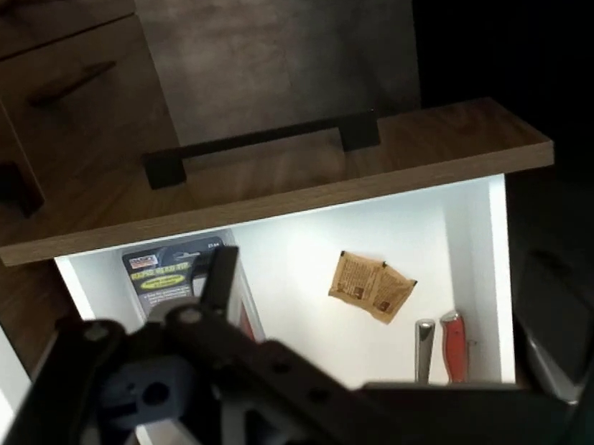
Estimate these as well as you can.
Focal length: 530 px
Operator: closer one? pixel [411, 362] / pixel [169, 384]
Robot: pixel [169, 384]
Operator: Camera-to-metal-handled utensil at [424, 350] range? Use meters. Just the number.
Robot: 0.602
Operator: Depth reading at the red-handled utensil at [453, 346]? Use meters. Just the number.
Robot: 0.594
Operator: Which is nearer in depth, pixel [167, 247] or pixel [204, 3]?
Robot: pixel [167, 247]
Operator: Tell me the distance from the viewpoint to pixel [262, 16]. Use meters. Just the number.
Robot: 1.124
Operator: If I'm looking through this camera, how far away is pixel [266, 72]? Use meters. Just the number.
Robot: 1.171
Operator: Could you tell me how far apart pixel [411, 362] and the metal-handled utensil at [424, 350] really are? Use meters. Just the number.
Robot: 0.027
